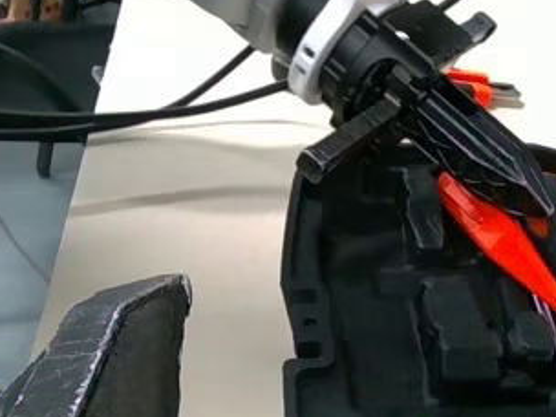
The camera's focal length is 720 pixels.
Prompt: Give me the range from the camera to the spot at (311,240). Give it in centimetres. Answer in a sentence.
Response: Looking through the camera, the spot at (311,240) is about 30.5 centimetres away.

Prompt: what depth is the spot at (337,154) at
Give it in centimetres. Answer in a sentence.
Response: The depth of the spot at (337,154) is 28.7 centimetres.

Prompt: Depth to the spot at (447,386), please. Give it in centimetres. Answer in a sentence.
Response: Looking through the camera, the spot at (447,386) is about 24.2 centimetres away.

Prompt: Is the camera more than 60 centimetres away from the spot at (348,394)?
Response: no

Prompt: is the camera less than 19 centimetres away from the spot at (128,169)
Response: no

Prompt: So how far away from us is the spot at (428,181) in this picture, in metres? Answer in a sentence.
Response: In this image, the depth of the spot at (428,181) is roughly 0.315 metres.

